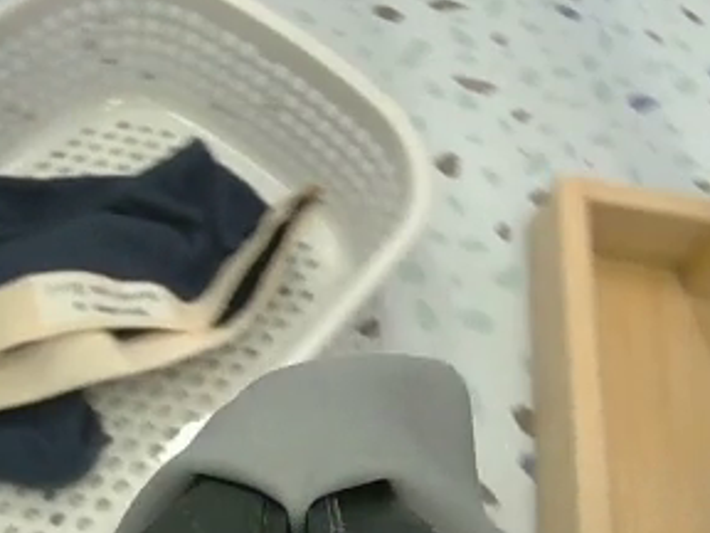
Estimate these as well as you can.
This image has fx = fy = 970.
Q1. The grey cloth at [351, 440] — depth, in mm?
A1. 117 millimeters

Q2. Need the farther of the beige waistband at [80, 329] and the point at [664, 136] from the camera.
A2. the point at [664, 136]

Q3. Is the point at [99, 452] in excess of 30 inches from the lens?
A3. nope

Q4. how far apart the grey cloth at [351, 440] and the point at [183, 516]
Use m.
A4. 0.028 meters

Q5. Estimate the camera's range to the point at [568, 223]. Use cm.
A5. 52.5 centimeters

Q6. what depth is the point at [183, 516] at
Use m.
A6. 0.094 meters

